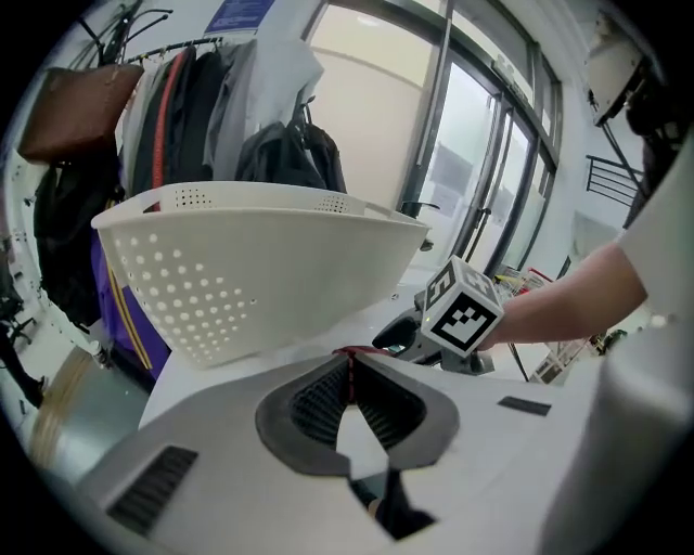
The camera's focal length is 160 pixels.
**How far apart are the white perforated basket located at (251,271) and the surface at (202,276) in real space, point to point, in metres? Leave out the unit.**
0.030

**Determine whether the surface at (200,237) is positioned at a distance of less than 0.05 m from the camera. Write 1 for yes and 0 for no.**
0

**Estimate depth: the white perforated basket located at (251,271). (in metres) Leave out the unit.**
0.096

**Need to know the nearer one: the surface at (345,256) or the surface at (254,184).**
surface at (345,256)

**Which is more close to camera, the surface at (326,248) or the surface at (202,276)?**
surface at (202,276)

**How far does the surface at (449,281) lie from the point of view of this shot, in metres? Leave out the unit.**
0.157

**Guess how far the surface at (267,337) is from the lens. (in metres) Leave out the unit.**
0.145

